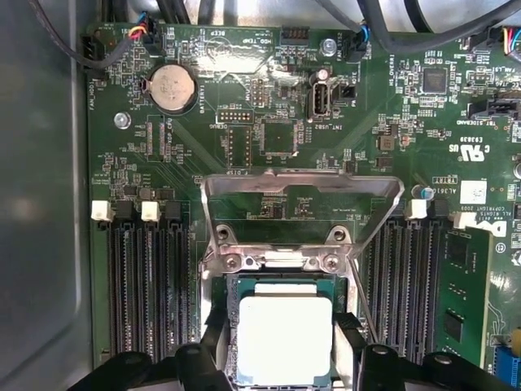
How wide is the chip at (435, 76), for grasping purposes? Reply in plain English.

roughly 1.2 centimetres

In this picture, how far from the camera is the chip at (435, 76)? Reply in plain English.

Roughly 15.4 centimetres.

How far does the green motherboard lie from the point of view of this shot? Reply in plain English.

The green motherboard sits about 15.5 centimetres away.

